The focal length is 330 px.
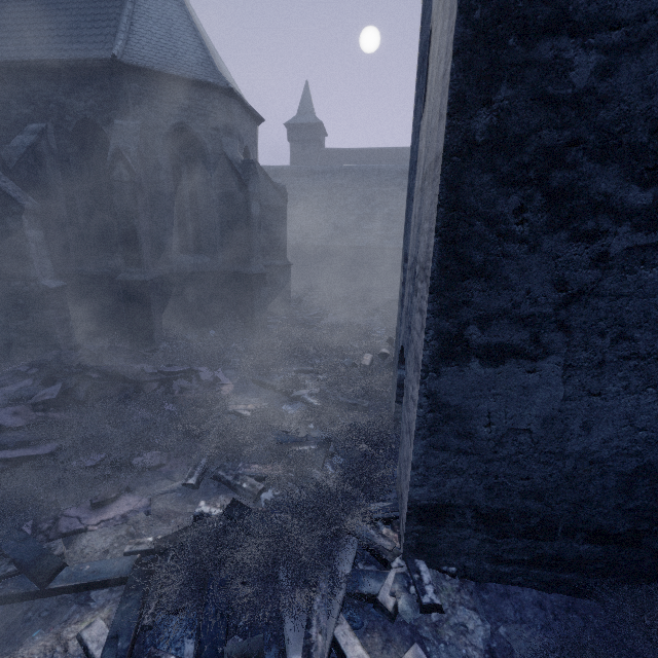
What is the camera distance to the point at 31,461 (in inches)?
179

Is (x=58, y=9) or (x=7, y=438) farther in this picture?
(x=58, y=9)

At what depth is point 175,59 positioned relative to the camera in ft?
29.7

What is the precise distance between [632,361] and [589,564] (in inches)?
83.2

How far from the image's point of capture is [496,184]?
2549mm

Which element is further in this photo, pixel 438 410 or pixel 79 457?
pixel 79 457

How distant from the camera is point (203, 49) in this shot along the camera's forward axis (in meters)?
9.68

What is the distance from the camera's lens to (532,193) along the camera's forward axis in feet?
8.30

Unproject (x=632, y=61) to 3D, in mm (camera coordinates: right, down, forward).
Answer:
(2081, -1835, 2254)

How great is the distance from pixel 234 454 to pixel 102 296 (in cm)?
747

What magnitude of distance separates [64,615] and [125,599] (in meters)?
0.63

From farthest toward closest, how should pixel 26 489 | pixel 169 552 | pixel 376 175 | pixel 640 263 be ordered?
pixel 376 175 > pixel 26 489 > pixel 169 552 > pixel 640 263

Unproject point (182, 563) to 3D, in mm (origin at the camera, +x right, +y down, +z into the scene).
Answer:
(-1441, 2311, 3236)

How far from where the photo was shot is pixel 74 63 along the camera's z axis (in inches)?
321

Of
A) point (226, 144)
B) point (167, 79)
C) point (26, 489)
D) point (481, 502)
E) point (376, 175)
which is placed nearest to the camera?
point (481, 502)

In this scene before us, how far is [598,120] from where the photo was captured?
7.75ft

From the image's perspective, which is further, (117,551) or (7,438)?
(7,438)

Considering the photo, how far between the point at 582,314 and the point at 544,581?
2775mm

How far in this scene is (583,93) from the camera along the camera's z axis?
7.66ft

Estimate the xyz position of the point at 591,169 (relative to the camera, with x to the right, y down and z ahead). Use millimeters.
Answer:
(1946, -1184, 2438)

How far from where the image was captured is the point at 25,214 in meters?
7.52

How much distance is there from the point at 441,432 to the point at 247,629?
249cm

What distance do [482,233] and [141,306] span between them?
858cm
